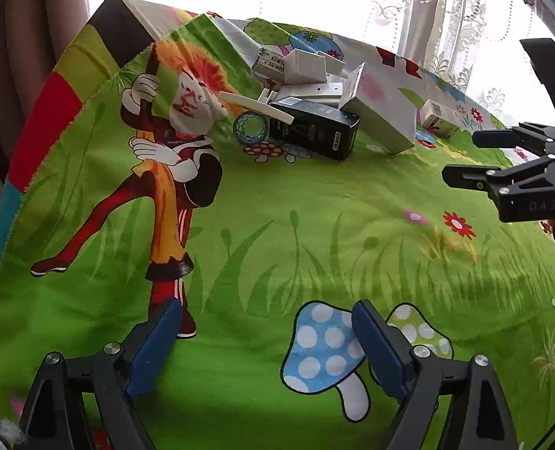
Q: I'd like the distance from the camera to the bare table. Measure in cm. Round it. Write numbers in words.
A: No bare table in this image.
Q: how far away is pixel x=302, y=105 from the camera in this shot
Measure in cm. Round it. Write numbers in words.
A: Twenty-two centimetres.
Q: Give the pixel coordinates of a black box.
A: x=315, y=126
